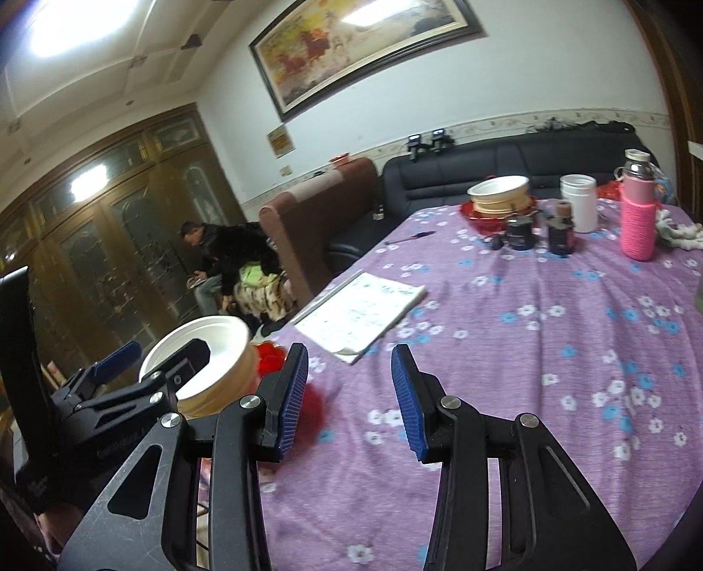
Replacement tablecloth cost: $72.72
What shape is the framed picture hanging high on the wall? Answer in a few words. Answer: Rectangular
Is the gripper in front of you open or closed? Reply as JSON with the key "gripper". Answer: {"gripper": "open"}
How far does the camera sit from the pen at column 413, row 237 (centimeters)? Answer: In camera coordinates, the pen at column 413, row 237 has a depth of 66 centimeters.
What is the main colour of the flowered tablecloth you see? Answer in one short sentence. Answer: The tablecloth is mainly purple.
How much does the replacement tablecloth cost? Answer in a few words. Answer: $72.72
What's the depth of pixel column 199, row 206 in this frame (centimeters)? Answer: The depth of pixel column 199, row 206 is 283 centimeters.
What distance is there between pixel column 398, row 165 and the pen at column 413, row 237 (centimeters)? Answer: The distance of pixel column 398, row 165 from the pen at column 413, row 237 is about 120 centimeters.
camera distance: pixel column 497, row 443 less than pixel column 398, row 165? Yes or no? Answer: Yes.
